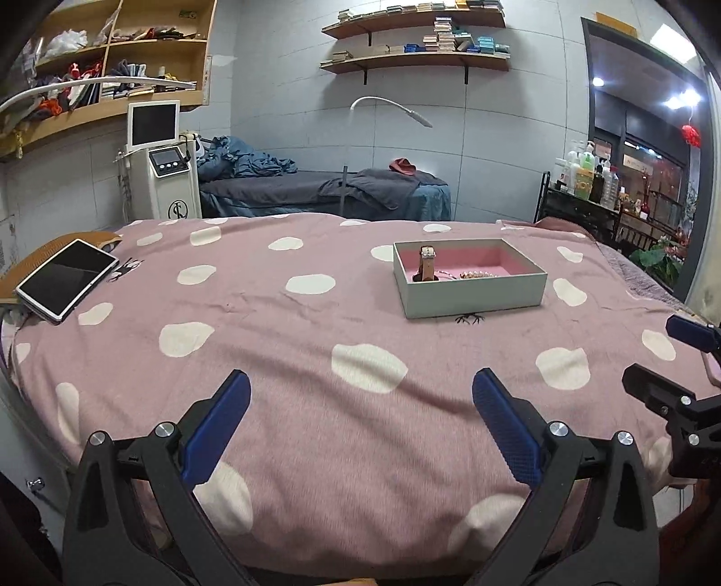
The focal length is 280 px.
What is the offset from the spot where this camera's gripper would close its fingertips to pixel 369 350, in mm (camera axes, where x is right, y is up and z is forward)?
(9, -22, 129)

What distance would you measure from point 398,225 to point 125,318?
584 mm

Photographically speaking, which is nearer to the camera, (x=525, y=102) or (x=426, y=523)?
(x=426, y=523)

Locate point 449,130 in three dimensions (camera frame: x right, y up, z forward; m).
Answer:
(0.522, 0.938, 1.360)

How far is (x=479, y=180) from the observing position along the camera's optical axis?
1398mm

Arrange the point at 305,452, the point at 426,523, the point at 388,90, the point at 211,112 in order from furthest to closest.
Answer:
1. the point at 211,112
2. the point at 388,90
3. the point at 305,452
4. the point at 426,523

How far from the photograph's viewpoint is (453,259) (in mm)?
453

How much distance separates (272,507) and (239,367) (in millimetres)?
132

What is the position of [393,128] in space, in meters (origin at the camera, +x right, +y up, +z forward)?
(0.214, 1.034, 1.537)

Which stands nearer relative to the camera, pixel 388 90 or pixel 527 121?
pixel 527 121

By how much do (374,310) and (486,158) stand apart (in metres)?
1.430

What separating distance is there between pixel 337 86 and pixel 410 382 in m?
2.082

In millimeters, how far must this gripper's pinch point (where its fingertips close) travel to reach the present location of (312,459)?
97

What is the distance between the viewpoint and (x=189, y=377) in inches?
8.40

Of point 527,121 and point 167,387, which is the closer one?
point 167,387

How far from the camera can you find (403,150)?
5.159 feet

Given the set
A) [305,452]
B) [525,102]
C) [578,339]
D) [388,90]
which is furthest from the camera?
[388,90]

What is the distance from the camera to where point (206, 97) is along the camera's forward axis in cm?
195.0

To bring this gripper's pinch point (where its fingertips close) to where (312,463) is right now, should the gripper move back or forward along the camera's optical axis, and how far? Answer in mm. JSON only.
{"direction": "forward", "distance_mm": 34}

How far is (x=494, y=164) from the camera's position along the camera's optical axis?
1309 millimetres

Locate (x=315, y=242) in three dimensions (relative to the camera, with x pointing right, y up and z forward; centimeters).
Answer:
(-8.9, 9.7, 54.5)

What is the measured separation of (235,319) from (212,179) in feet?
6.053

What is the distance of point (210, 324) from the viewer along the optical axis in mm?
285

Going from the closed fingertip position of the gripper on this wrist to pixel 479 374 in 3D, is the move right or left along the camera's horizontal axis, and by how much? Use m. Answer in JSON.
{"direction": "right", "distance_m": 0.051}

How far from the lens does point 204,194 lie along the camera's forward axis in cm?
160.7

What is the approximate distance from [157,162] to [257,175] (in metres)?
0.775

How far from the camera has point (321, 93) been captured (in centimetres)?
167.5
